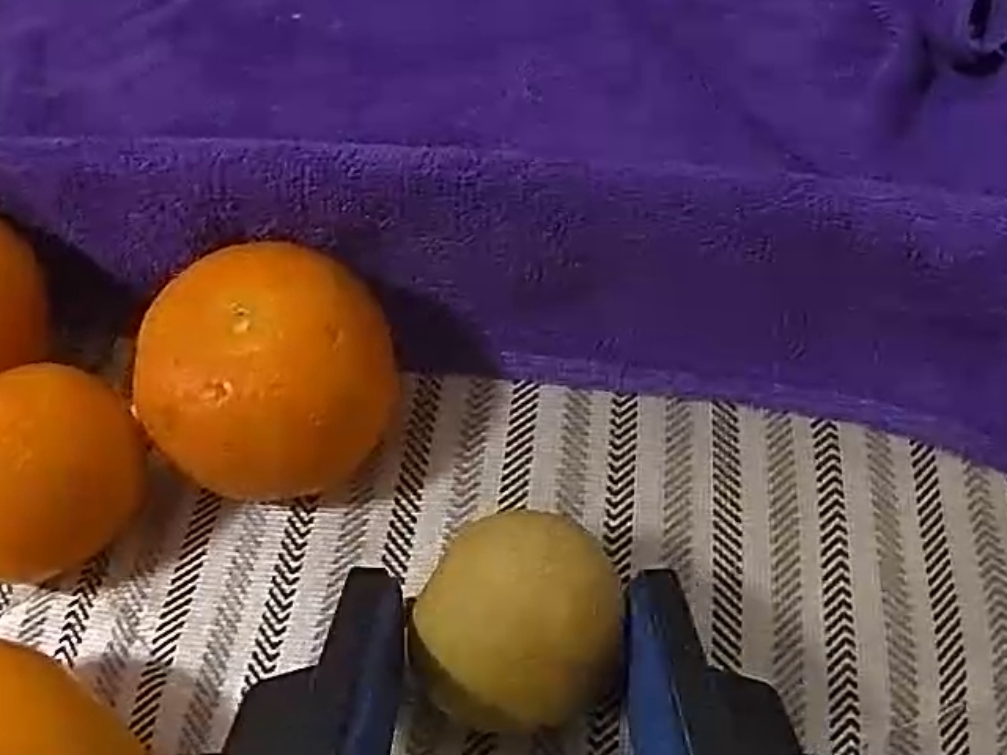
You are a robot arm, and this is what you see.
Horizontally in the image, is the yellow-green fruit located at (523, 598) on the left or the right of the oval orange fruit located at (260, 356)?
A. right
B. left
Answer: A.
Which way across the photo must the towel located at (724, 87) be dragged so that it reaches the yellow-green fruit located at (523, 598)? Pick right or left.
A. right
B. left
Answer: B.
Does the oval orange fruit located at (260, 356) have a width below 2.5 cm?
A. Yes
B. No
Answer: B.
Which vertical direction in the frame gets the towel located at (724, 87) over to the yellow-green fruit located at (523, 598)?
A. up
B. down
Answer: B.
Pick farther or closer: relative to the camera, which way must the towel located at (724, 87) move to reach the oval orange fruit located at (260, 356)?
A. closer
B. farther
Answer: A.
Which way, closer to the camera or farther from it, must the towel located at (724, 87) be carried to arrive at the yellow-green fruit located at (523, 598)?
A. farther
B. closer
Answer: B.
